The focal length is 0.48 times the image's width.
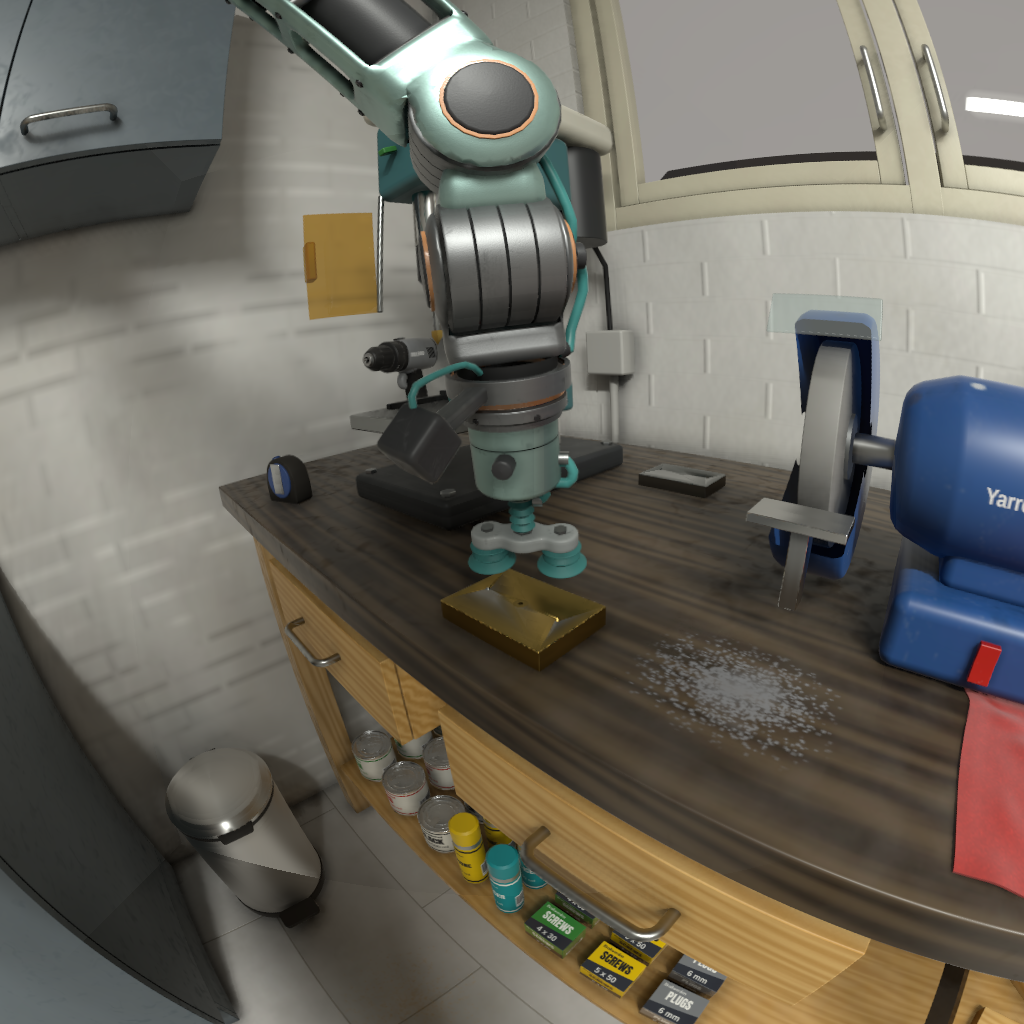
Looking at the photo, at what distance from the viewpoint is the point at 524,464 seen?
0.263 metres

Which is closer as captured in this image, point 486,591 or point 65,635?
point 486,591

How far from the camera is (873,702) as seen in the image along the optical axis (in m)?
0.220

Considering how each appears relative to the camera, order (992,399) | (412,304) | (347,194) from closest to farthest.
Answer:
(992,399), (347,194), (412,304)

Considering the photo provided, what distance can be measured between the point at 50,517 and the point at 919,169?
1.515 meters

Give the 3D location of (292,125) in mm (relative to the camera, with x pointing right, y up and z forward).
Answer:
(-474, 834, 748)

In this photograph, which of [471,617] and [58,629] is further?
[58,629]

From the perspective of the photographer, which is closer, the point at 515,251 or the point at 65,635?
the point at 515,251

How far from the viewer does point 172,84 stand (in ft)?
1.200

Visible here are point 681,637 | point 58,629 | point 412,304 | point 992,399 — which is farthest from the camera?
point 412,304

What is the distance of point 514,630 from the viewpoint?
31.2 cm

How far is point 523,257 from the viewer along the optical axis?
0.662 ft

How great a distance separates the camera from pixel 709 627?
321 mm

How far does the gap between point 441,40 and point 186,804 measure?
1.109 meters

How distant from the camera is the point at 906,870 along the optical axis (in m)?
0.118

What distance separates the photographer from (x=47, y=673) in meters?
0.623

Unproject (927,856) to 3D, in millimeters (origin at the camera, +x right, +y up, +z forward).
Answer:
(183, -151, 120)

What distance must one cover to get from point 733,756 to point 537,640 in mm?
139

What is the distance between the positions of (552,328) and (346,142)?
103.6cm

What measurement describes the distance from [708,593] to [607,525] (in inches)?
6.62

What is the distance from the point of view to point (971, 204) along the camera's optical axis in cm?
35.4

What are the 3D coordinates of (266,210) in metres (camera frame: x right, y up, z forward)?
(-0.503, 0.618, 0.781)

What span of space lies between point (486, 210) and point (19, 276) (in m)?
0.940
